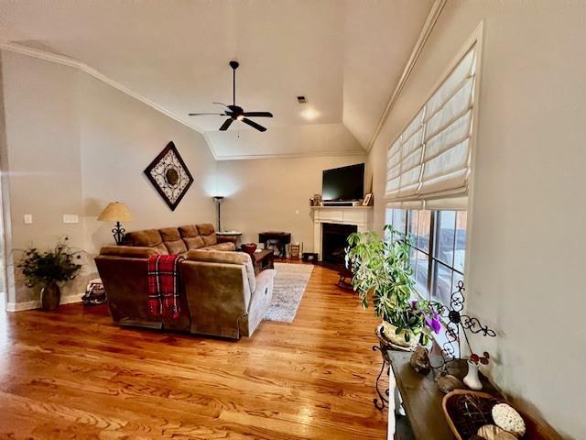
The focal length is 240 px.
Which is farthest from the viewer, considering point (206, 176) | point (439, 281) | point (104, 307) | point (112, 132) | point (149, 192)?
point (206, 176)

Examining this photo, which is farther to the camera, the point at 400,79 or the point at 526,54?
the point at 400,79

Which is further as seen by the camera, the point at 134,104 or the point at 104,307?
the point at 134,104

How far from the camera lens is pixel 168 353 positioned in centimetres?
224

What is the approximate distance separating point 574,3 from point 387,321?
5.06ft

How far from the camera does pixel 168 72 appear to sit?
3473 millimetres

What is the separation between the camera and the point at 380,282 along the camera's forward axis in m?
1.48

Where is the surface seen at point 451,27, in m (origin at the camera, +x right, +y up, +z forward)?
(0.95, 1.15, 1.41)

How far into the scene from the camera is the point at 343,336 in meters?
2.55

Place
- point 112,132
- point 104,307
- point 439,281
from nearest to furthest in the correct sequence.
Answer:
point 439,281 → point 104,307 → point 112,132

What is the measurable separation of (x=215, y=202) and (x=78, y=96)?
393 centimetres

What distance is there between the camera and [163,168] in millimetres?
5012

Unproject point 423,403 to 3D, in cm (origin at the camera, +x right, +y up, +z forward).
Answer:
(48, -68, 87)

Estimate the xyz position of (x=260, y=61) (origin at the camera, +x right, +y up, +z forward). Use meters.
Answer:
(-0.43, 2.08, 3.11)

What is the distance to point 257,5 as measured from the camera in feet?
7.25

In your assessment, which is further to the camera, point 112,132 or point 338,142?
point 338,142

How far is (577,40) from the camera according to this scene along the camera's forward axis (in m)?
0.64

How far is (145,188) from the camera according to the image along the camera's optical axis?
4594mm

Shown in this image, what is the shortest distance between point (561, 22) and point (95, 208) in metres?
4.91

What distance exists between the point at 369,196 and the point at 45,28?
16.9 ft

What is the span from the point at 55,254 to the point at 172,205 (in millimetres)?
2262

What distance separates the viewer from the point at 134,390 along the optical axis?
5.83ft

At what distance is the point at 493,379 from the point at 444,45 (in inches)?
72.9
